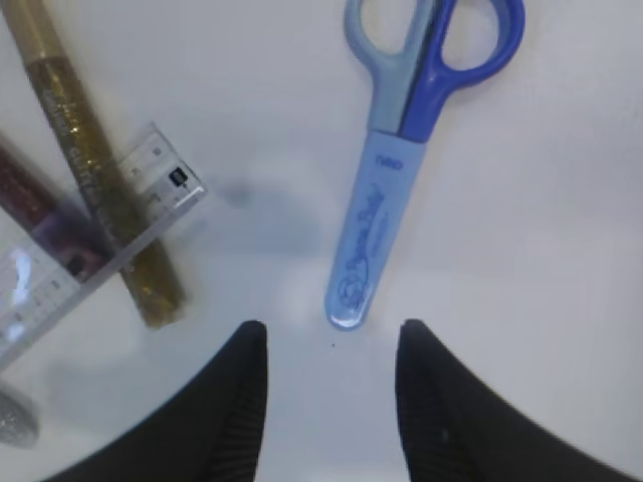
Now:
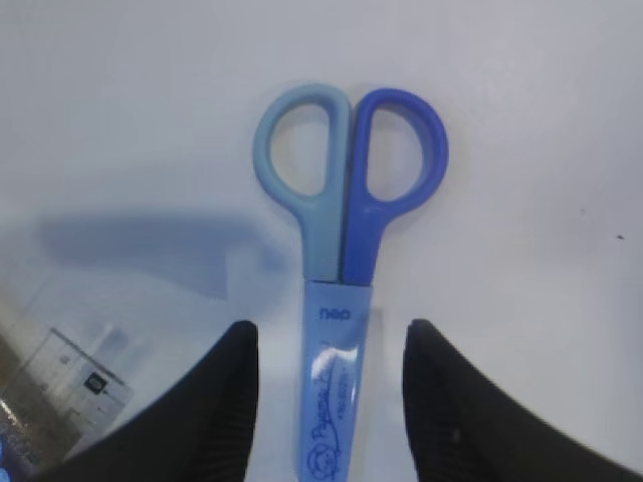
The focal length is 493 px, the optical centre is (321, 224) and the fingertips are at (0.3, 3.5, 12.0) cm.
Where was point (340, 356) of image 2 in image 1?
[386, 200]
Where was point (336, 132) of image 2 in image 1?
out of view
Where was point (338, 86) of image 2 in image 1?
out of view
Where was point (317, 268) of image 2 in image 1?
[382, 120]
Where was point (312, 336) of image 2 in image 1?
[365, 178]
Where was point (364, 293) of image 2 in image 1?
[418, 150]
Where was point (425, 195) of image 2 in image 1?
[493, 69]
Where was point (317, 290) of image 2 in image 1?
[377, 139]
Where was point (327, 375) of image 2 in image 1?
[370, 215]
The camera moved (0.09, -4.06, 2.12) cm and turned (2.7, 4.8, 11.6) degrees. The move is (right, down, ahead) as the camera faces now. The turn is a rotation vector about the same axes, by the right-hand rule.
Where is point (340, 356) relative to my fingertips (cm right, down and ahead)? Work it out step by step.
In image 1: (386, 200)
Lens distortion: small
With the camera's turn undone = (386, 200) rotated by (-2.7, -4.8, -11.6) degrees = (341, 215)
Parallax in y = 215 - 356 = -141 px
Pixels from centre = 215 - 224 = -9 px
Depth = (focal length * move down - pixels from centre * move ahead) / parallax = (493 * (-4.06) - (-9) * 2.12) / (-141) = (-2001.58 - (-19.08)) / (-141) = -1982.5 / (-141) = 14.1 cm
Right of the camera = (x - centre x) * depth / focal length = (340 - 321) * 14.1 / 493 = 0.5 cm
Down from the camera = (y - centre y) * depth / focal length = (356 - 224) * 14.1 / 493 = 3.8 cm
From the fingertips = (right, down, depth) - fingertips = (0.5, 3.8, 14.1) - (0.3, 3.5, 12.0) = (0.2, 0.3, 2.1) cm
Between the fingers? no
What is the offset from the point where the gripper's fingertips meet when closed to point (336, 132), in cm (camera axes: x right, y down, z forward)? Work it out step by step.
In image 1: out of view, so can't triangulate
Depth ≈ 13.7 cm
Right of the camera = (x - centre x) * depth / focal length = (336 - 321) * 13.7 / 493 = 0.4 cm
Down from the camera = (y - centre y) * depth / focal length = (132 - 224) * 13.7 / 493 = -2.6 cm
From the fingertips = (right, down, depth) - fingertips = (0.4, -2.6, 13.7) - (0.3, 3.5, 12.0) = (0.1, -6.1, 1.7) cm
Between the fingers? no
